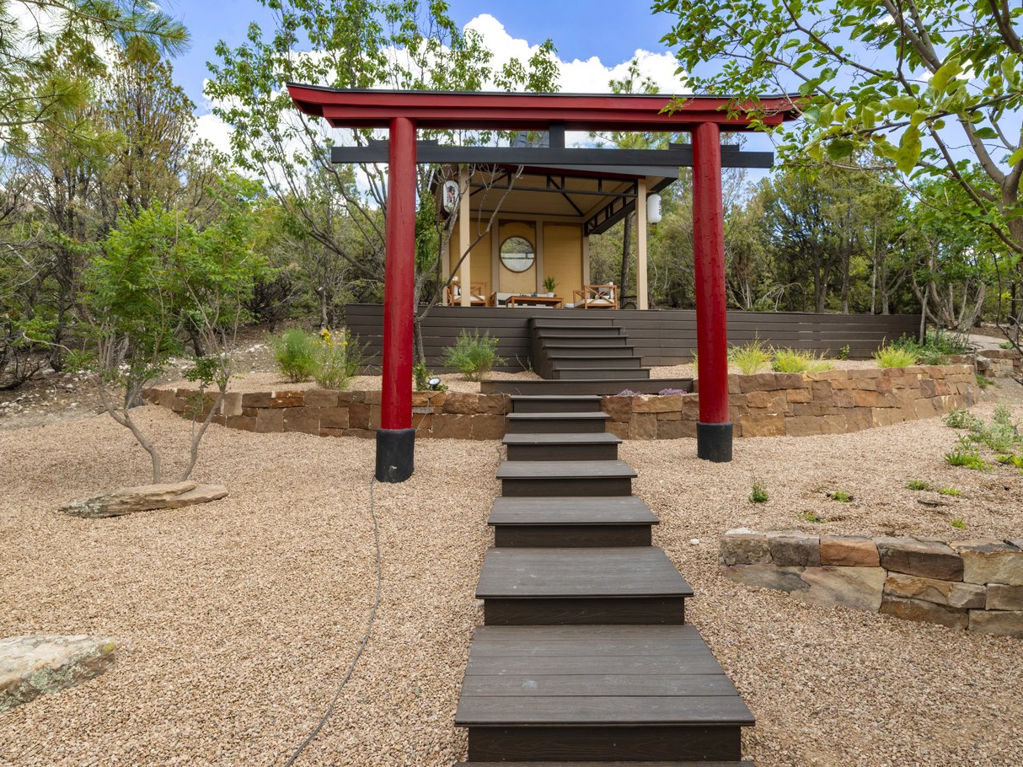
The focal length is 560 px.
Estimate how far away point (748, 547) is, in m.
2.814
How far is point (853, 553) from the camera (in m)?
2.678
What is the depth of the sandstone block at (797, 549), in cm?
274.2
